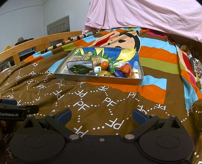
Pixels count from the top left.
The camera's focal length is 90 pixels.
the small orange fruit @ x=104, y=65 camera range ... 0.371 metres
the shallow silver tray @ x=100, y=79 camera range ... 0.333 metres
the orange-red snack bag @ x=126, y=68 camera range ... 0.357 metres
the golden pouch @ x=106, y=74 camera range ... 0.354 metres
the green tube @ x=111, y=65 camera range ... 0.365 metres
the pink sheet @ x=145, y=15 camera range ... 0.503 metres
